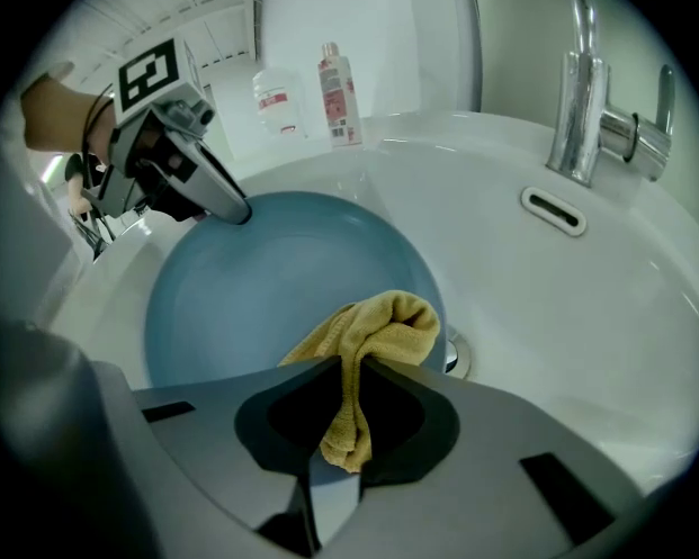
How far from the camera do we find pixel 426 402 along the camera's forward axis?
5.5 cm

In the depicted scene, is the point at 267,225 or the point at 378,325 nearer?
the point at 378,325

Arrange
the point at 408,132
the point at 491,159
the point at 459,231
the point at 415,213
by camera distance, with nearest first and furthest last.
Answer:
the point at 491,159, the point at 459,231, the point at 415,213, the point at 408,132

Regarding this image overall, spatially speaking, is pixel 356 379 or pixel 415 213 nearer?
pixel 356 379

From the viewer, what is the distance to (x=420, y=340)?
0.352ft

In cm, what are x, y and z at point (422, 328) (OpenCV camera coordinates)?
(5.0, 3.4, 10.9)

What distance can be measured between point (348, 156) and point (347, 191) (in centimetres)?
6.2

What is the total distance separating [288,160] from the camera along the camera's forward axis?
254 millimetres

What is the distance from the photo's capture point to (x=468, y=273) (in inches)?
5.84

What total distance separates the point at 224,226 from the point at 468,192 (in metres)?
0.23

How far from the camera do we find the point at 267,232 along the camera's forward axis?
5.98 inches

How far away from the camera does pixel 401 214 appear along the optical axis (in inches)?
8.46

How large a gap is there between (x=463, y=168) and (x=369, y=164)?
0.16 m

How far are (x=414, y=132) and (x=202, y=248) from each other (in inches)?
13.55

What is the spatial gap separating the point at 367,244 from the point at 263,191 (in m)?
0.21

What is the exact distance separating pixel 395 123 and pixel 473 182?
0.816 ft

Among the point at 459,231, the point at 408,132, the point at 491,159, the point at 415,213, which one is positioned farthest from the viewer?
the point at 408,132

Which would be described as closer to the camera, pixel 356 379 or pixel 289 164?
pixel 356 379

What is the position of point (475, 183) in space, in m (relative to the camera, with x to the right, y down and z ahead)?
(0.112, -0.085, 0.119)

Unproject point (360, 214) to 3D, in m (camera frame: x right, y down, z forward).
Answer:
(0.011, -0.063, 0.158)

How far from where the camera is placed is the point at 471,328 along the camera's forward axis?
140 mm

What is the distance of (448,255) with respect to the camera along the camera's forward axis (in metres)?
0.17

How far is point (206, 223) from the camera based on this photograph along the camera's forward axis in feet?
0.40
